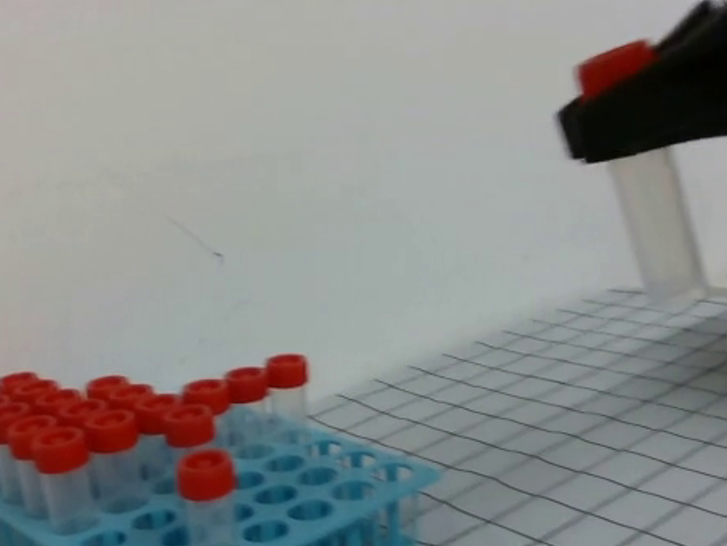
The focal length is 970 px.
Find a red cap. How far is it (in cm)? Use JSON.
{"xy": [205, 474], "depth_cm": 47.6}
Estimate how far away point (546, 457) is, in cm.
71.6
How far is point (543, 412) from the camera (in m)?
0.805
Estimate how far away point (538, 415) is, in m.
0.797
